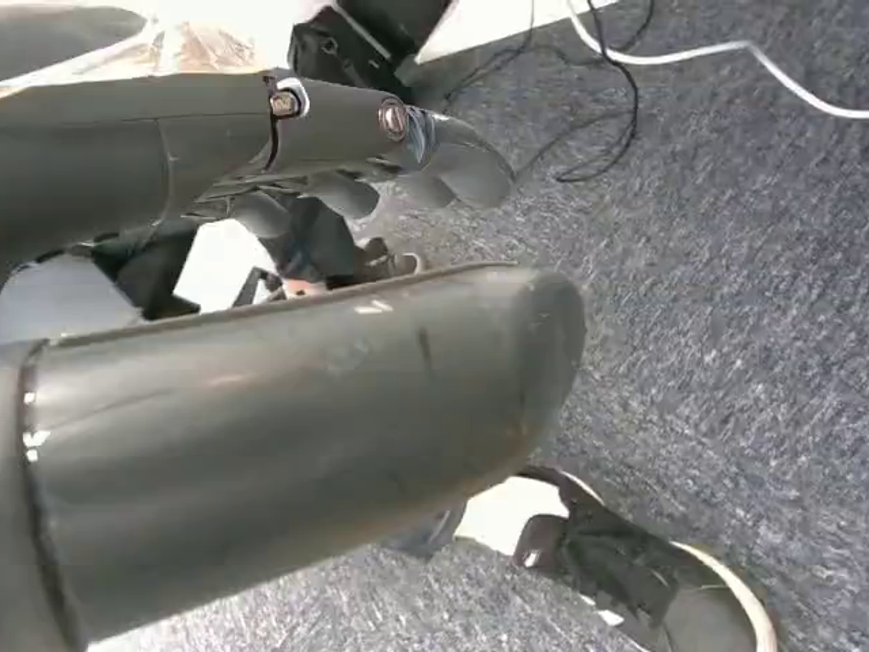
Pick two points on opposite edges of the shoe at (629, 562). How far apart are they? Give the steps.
Real size ≈ 8.4 cm
Edge pixels: (600, 614), (647, 532)
Size in the image = √((647 − 600)² + (614 − 532)²) = 95 px
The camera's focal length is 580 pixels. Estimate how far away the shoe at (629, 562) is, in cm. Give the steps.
Depth = focal length × real size / size in the image = 580 × 8.4 / 95 = 51.3 cm
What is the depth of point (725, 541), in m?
0.52
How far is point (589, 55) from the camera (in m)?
0.89
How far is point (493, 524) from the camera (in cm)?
55.2
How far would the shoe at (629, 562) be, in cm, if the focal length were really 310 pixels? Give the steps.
Depth = focal length × real size / size in the image = 310 × 8.4 / 95 = 27.4 cm
